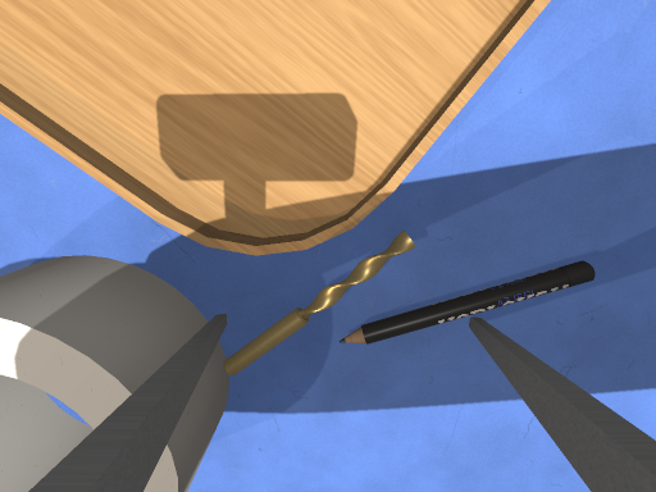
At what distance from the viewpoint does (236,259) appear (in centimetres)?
13.0

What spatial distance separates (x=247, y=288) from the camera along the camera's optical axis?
0.134 m

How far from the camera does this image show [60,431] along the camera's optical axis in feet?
0.493

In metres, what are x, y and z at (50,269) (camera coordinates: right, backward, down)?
(-0.103, -0.116, 0.009)

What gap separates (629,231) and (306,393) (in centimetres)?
15.0

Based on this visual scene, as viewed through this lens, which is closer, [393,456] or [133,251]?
[133,251]

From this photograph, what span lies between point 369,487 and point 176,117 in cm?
19.5

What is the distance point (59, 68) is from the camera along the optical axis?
0.109 metres

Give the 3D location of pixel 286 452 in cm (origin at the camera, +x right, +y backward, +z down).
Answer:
(-2.1, -15.8, 10.5)

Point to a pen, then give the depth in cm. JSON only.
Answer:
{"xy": [473, 303], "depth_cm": 12.3}

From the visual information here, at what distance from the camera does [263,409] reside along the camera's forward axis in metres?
0.151

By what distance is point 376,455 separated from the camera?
0.156m

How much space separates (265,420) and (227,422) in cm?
1.9

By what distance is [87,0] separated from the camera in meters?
0.103

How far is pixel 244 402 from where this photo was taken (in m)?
0.151

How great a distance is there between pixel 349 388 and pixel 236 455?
72mm

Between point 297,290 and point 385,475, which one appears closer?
point 297,290

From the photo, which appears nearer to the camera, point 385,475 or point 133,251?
point 133,251
